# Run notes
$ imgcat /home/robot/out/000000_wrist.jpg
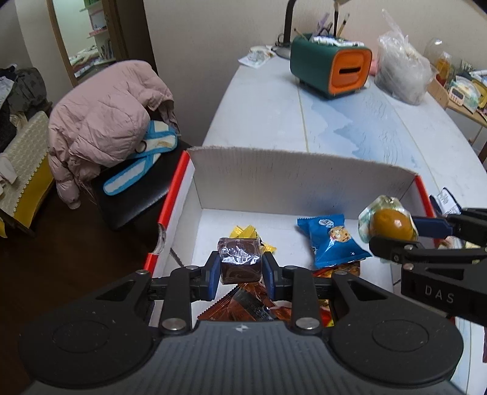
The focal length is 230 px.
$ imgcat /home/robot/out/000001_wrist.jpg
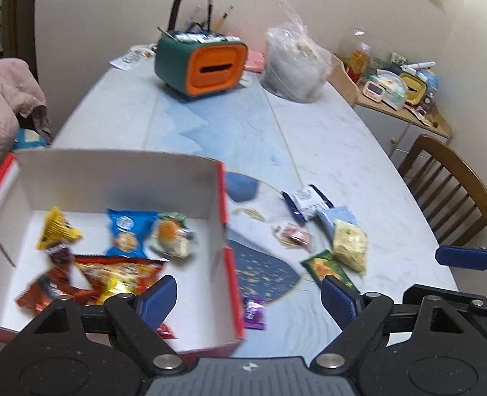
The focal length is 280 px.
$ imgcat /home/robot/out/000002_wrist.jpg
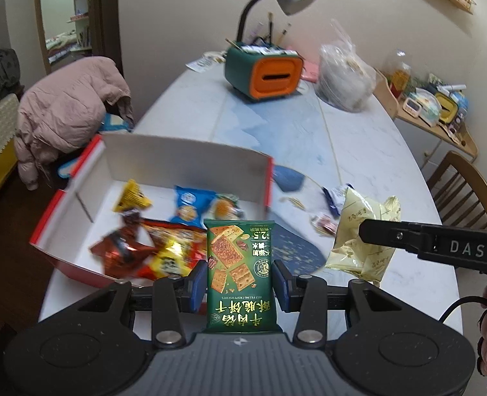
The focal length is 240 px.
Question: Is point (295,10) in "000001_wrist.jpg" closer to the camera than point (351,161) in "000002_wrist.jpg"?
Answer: no

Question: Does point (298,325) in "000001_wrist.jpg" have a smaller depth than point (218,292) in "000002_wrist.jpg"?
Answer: no

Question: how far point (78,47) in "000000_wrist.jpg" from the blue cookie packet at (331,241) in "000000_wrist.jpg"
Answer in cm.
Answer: roughly 433.8cm

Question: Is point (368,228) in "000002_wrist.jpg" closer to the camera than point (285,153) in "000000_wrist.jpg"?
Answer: yes

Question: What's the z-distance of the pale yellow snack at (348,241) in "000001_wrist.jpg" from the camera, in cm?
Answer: roughly 38.7cm

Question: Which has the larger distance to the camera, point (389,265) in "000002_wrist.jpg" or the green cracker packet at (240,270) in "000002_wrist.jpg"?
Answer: point (389,265) in "000002_wrist.jpg"

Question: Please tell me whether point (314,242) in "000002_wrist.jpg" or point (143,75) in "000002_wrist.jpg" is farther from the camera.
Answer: point (143,75) in "000002_wrist.jpg"

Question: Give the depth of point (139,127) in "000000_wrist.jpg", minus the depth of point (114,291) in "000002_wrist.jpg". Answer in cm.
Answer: 61.4cm

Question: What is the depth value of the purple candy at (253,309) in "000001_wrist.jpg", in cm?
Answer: roughly 31.2cm

